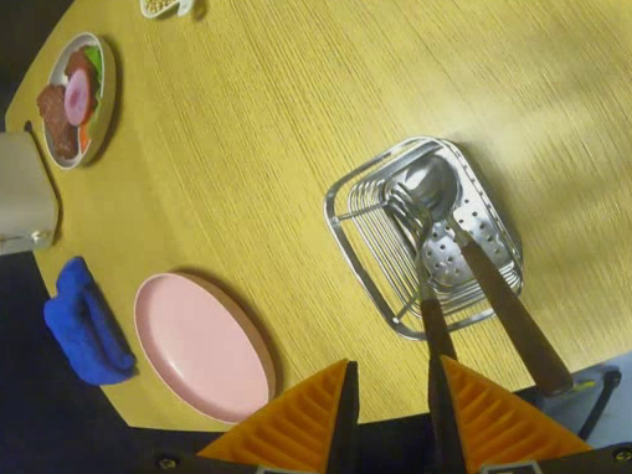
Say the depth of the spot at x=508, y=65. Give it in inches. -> Its depth is about 9.3 in.
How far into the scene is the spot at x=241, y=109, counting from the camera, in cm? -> 35.5 cm or so.
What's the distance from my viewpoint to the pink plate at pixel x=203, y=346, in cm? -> Estimated at 42.9 cm.
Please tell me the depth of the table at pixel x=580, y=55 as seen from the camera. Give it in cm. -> I'd estimate 20.8 cm.
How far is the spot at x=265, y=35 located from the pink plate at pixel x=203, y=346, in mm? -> That's roughly 370 mm.
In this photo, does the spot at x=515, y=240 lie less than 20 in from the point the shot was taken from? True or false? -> True.
